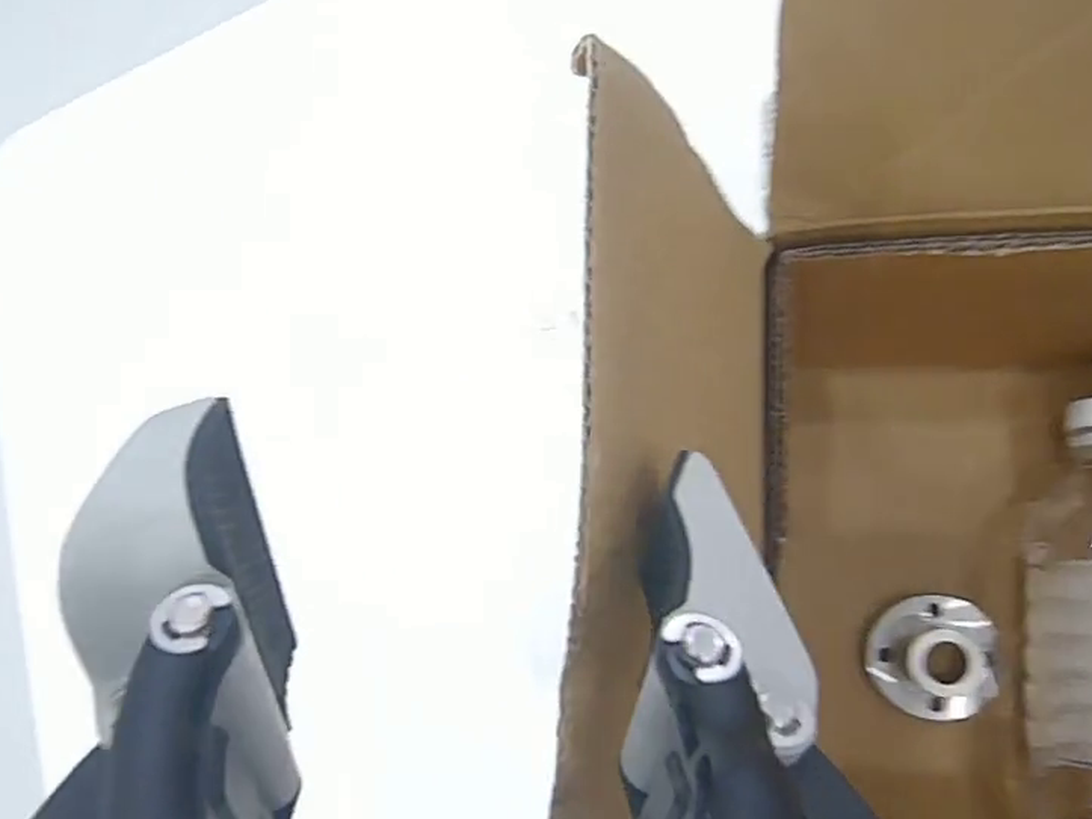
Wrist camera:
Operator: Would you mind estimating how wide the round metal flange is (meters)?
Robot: Something like 0.054 m.
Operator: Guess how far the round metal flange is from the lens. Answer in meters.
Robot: Maybe 0.307 m.
